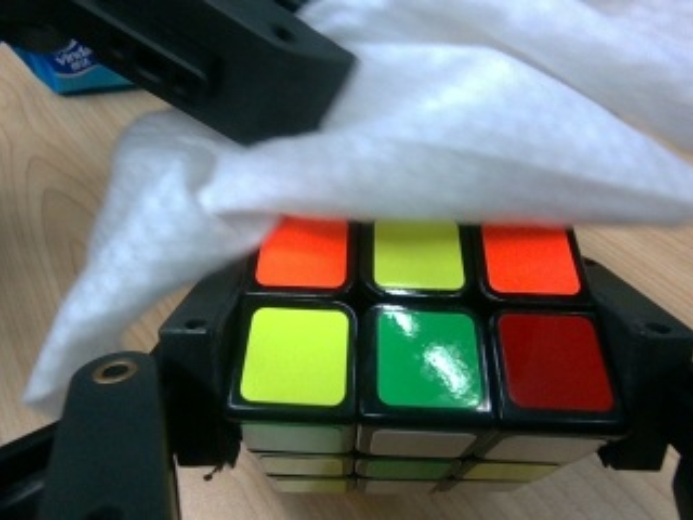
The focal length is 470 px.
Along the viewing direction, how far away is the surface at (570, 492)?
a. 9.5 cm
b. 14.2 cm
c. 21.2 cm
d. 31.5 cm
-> b.
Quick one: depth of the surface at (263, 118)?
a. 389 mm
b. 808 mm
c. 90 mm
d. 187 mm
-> c.
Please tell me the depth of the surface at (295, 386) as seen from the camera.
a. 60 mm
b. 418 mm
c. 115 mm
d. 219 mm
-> a.
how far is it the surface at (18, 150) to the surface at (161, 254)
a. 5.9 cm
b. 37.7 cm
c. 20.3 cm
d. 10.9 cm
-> c.
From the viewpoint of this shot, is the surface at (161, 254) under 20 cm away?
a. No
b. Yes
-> b.
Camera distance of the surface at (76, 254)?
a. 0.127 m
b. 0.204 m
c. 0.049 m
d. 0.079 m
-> b.
